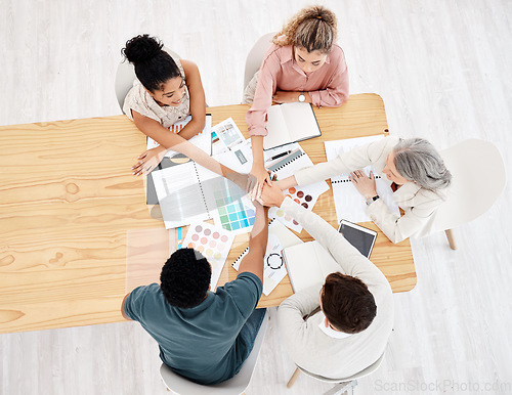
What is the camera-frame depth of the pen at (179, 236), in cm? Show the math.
Opposite edges: (179, 227), (179, 248)
Actual span across the view ≈ 8.4 cm
Span in the image = 248 - 227 = 21 px
Focal length ≈ 380 px
Depth = focal length × actual span / span in the image = 380 × 8.4 / 21 = 152.0 cm
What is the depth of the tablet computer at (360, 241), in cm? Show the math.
Opposite edges: (338, 230), (374, 244)
Actual span across the view ≈ 15.7 cm
Span in the image = √((374 - 338)² + (244 - 230)²) = 39 px
Depth = focal length × actual span / span in the image = 380 × 15.7 / 39 = 153.0 cm
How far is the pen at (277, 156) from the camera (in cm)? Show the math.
Opposite edges: (267, 160), (291, 151)
Actual span across the view ≈ 11.6 cm
Span in the image = √((291 - 267)² + (160 - 151)²) = 26 px
Depth = focal length × actual span / span in the image = 380 × 11.6 / 26 = 169.5 cm
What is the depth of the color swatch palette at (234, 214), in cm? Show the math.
Opposite edges: (213, 214), (255, 214)
Actual span across the view ≈ 17.0 cm
Span in the image = 255 - 213 = 42 px
Depth = focal length × actual span / span in the image = 380 × 17.0 / 42 = 153.8 cm
